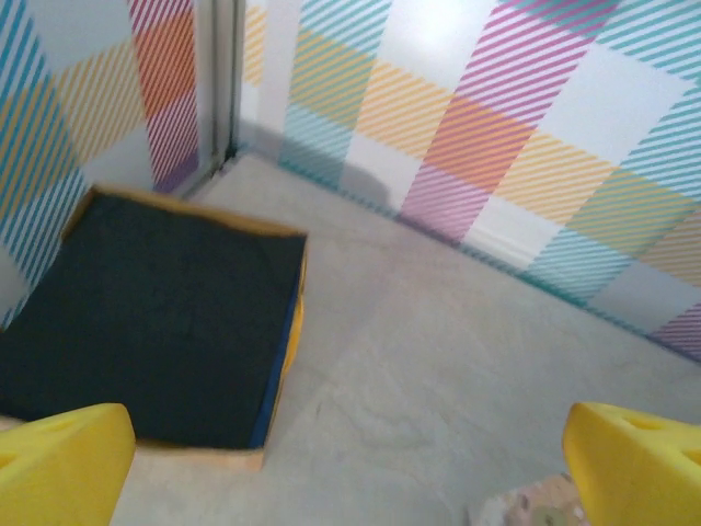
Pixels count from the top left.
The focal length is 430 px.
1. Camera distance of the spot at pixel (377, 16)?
40.9 centimetres
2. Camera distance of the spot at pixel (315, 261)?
47.2 centimetres
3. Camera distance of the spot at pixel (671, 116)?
37.2 centimetres
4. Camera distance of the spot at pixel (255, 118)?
54.2 centimetres
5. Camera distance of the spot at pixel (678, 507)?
6.3 centimetres
